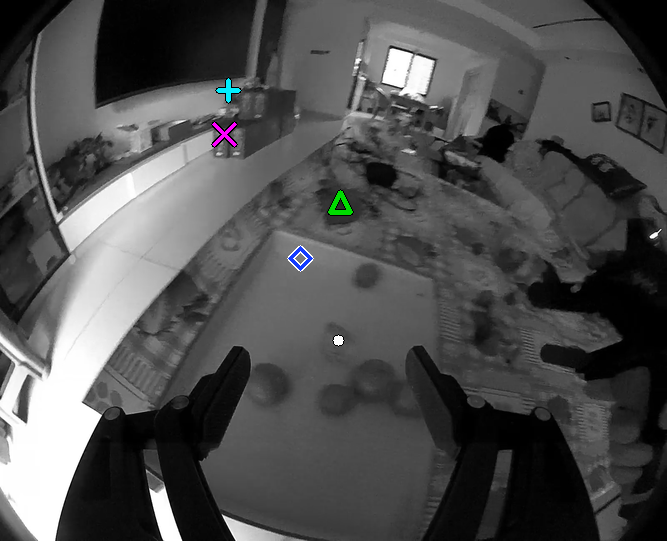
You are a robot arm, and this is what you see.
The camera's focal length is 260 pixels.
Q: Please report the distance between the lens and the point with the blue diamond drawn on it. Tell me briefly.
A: I'd say 0.320 m.
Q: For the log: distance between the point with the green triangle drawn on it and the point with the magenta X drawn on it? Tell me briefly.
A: I get 1.920 m.
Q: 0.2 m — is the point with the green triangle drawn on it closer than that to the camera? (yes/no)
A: No.
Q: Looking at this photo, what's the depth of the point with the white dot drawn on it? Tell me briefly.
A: It's 0.222 m away.
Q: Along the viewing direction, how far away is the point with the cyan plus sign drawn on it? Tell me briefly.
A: Depth: 1.929 m.
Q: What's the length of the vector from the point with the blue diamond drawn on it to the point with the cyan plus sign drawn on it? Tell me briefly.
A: Roughly 2.706 m in a straight line.
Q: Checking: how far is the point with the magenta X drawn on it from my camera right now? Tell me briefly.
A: Looks like 1.738 m.
